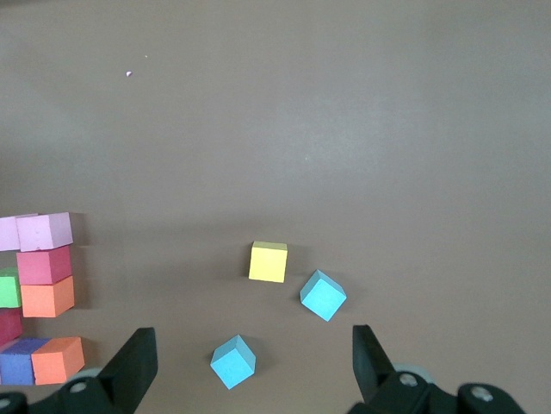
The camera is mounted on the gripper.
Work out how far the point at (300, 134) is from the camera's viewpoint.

24.8 in.

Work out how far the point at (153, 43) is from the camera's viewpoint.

24.2 in.

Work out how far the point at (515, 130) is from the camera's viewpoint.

24.6 in.

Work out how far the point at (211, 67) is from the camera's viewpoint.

24.3 in.

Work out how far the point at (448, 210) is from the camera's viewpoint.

25.3 in.

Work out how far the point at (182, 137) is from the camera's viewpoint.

24.9 in.

